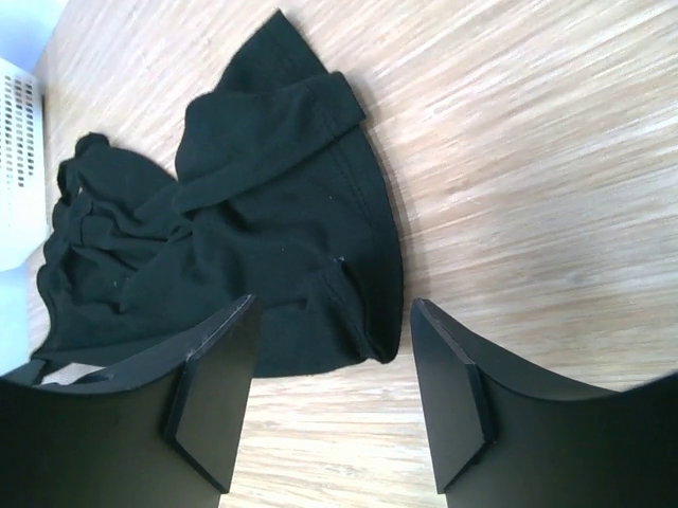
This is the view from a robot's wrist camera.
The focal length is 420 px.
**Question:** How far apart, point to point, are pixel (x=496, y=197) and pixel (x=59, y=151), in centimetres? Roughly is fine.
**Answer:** 63 centimetres.

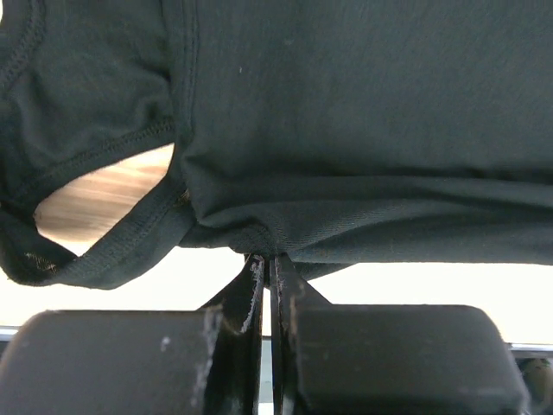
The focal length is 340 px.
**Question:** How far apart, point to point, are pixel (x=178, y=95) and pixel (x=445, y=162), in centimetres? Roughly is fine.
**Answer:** 17 centimetres.

